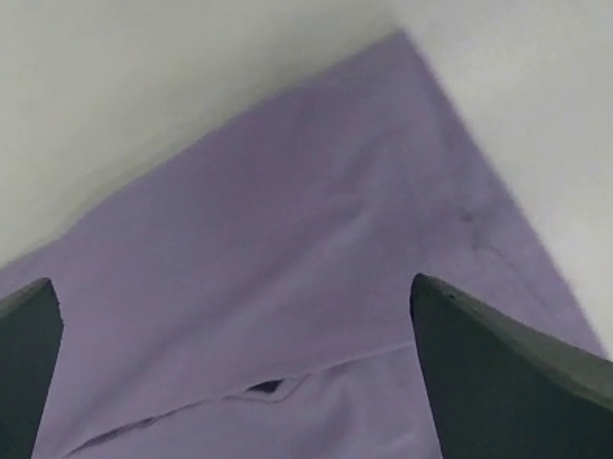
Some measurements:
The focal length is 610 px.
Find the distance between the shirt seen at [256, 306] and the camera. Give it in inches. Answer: Estimated at 11.2 in.
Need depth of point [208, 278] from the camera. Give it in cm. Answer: Close to 28.3 cm.
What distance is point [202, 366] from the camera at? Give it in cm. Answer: That's 29.2 cm.
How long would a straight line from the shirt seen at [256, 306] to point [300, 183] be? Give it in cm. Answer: The distance is about 6.1 cm.
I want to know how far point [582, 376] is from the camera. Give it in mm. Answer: It's about 90 mm away.
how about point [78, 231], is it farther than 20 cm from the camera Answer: Yes.
